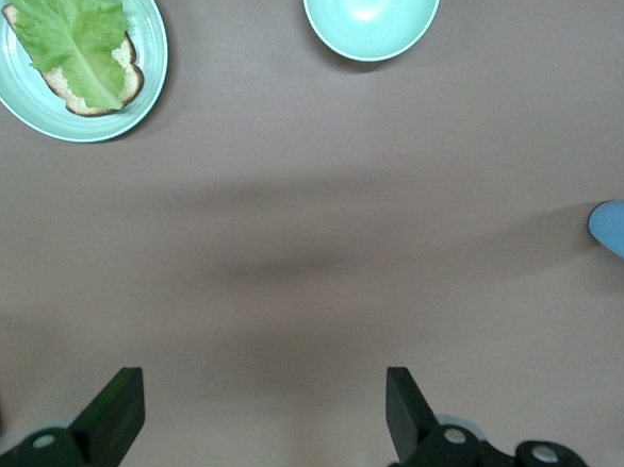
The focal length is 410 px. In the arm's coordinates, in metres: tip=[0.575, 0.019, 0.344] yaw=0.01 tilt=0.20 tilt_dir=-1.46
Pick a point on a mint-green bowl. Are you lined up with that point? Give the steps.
Mint-green bowl: pixel (370, 9)
Going straight down, the gripper lands at: (276, 189)
Error right in the image ≈ 0.105 m
Error up in the image ≈ 0.197 m
Image right, in the arm's axes = (cos(yaw), sin(yaw)) = (cos(0.01), sin(0.01)) = (1.000, 0.010)
Image up, in the arm's axes = (-sin(yaw), cos(yaw)) = (-0.010, 1.000)
Move = error right × image right + error up × image up = 0.105 × (1.000, 0.010) + 0.197 × (-0.010, 1.000) = (0.103, 0.198) m
Goal = tip + move = (0.575, 0.019) + (0.103, 0.198) = (0.678, 0.217) m
Length of the move = √(0.103² + 0.198²) = 0.223 m
Lined up (within 0.02 m)? 0.223 ≥ 0.02, so no
